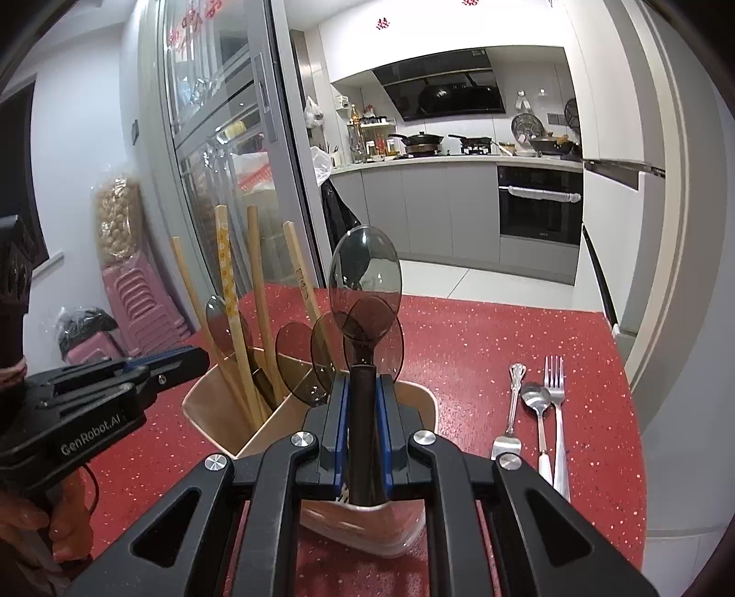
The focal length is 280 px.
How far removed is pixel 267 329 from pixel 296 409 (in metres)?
0.062

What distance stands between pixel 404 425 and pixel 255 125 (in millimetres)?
690

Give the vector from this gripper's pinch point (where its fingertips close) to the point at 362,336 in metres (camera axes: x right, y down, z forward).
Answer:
(0.000, -0.026, 0.003)

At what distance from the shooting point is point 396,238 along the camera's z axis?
2141 mm

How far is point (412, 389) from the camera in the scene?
0.146 m

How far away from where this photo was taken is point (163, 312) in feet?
4.054

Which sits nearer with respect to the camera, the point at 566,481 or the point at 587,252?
the point at 566,481

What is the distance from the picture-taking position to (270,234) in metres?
0.788

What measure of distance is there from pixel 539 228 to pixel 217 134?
1.710 metres

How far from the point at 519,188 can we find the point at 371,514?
5.875 feet

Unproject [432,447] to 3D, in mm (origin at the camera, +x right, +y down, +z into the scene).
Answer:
(21, 39, 75)

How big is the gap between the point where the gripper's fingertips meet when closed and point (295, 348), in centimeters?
6.0

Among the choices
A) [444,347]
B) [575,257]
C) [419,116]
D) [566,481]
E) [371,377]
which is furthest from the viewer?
[419,116]

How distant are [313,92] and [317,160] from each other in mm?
1860

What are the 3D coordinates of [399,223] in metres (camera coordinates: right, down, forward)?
(0.295, -0.682, 2.059)

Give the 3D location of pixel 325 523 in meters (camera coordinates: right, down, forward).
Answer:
(-0.022, 0.136, 0.145)

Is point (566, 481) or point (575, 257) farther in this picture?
point (575, 257)

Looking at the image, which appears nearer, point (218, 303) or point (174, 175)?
point (218, 303)

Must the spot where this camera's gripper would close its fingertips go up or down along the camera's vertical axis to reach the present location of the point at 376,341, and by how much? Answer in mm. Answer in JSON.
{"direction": "up", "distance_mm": 23}

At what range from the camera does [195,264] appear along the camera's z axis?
1022mm

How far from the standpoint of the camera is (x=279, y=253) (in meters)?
0.823

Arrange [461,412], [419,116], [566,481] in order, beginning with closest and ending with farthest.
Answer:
[566,481], [461,412], [419,116]

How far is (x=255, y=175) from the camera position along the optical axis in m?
0.708

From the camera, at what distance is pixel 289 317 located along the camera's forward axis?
524 mm

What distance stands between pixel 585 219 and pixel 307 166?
106.9 centimetres

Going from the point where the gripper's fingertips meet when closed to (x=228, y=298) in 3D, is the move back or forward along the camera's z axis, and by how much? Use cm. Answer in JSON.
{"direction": "forward", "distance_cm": 4.5}

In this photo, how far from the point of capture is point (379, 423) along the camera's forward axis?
0.094 m
